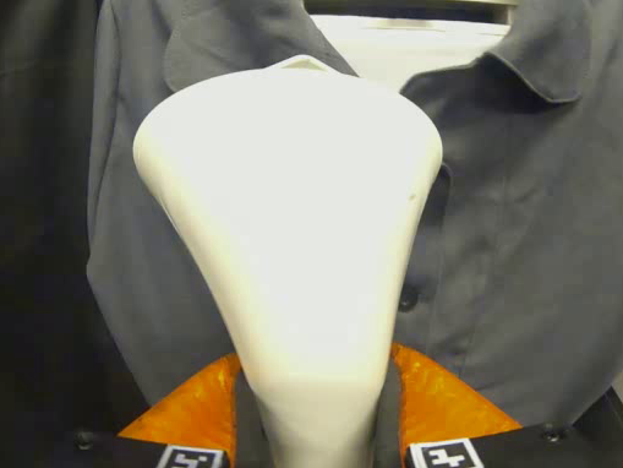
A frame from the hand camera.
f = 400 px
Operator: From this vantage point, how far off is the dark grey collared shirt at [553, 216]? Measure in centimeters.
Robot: around 20.2 centimeters
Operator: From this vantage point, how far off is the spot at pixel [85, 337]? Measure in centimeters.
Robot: around 85.0 centimeters
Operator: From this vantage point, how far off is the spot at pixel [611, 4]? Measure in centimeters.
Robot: around 16.2 centimeters
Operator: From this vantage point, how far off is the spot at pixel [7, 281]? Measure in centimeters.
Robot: around 64.5 centimeters
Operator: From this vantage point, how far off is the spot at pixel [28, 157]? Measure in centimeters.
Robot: around 66.6 centimeters
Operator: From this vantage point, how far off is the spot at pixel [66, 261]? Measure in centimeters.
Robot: around 80.0 centimeters
